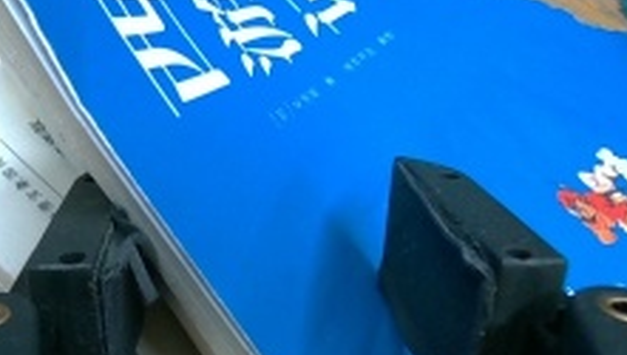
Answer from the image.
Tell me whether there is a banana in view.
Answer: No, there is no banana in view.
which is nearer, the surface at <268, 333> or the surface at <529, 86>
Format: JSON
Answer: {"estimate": "surface at <268, 333>"}
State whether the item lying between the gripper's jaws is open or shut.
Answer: shut
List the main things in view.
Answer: blue book, black gripper jaws, white printed paper
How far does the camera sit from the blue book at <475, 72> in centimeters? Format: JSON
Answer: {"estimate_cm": 16.7}
